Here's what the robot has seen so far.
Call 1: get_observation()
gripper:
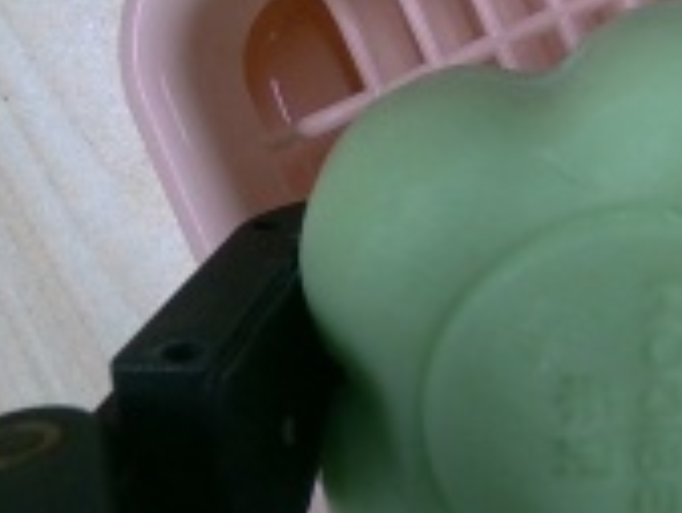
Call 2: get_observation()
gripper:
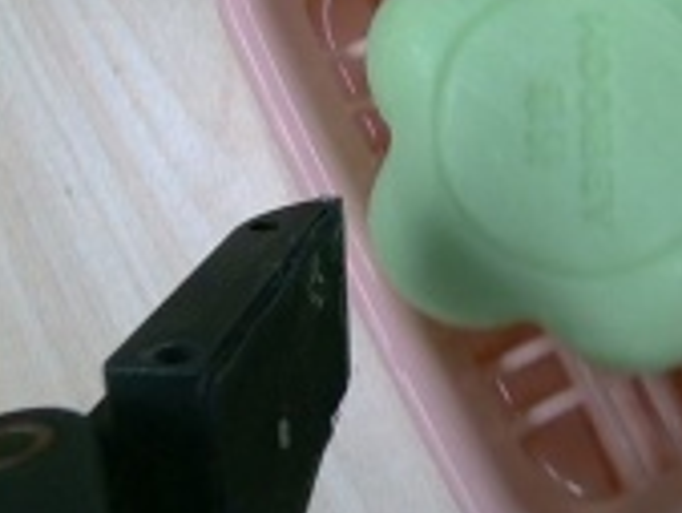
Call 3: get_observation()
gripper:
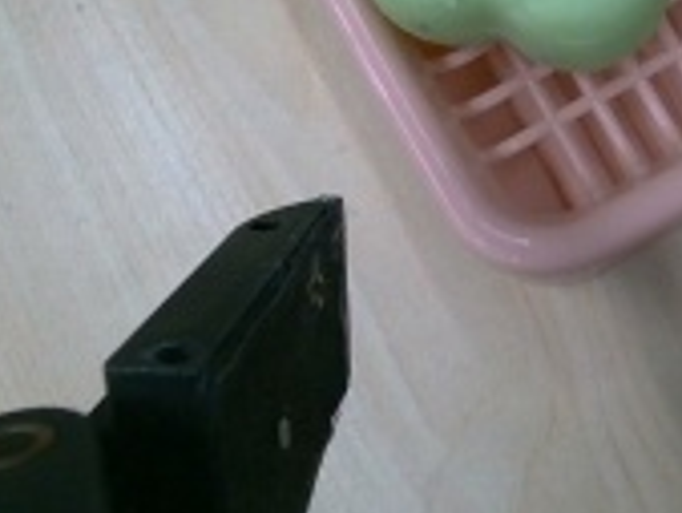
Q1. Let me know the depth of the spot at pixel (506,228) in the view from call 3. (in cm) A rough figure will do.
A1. around 14cm

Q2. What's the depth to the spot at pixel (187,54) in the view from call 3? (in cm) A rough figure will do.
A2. around 20cm

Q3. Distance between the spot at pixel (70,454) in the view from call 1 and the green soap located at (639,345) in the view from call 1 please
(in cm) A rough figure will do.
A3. around 4cm

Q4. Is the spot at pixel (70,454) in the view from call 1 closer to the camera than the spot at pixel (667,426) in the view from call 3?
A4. yep

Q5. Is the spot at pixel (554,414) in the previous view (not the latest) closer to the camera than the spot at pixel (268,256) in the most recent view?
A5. nope

